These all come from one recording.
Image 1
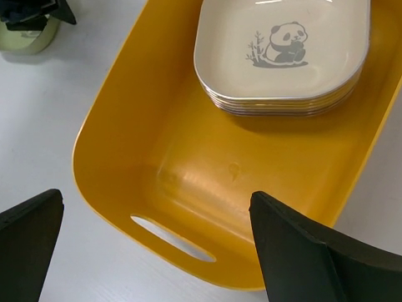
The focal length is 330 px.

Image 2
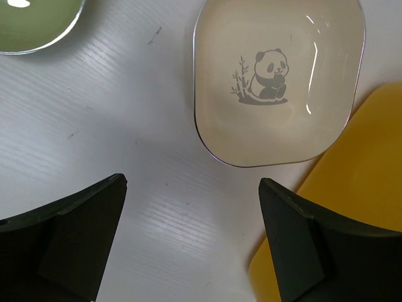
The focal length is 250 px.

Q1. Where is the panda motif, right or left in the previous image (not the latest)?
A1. right

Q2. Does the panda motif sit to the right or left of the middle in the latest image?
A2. right

